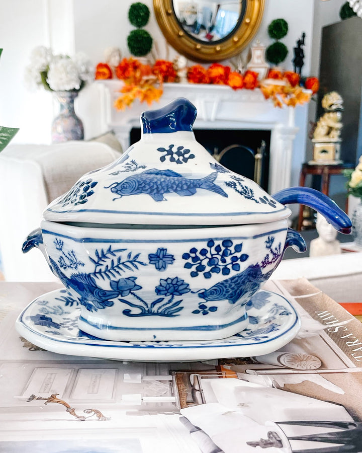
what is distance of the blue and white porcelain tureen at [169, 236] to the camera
~53.7cm
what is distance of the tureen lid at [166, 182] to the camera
~54.5cm
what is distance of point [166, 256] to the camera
~53.9cm
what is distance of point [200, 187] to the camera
~54.6cm
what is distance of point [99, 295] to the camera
~54.6cm
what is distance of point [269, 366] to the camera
~54.9cm
